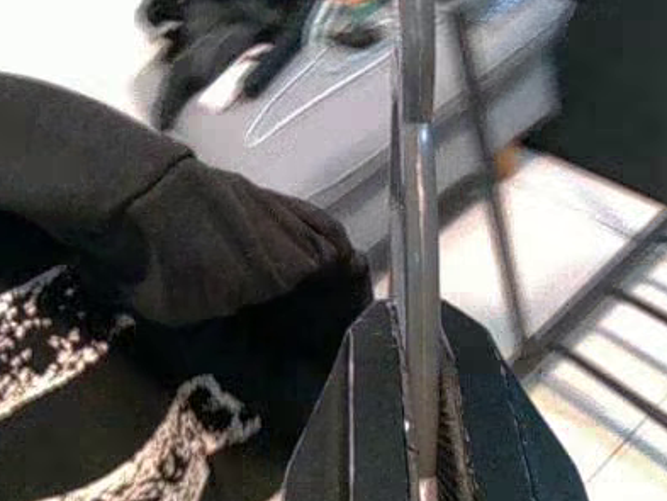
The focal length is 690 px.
The camera sees point <518, 500> at a depth of 0.068 metres.
The distance separating point <246, 46> and point <325, 55> is roughly 0.128 metres.
Seen from the camera, point <418, 350> lies at a depth of 0.082 metres.
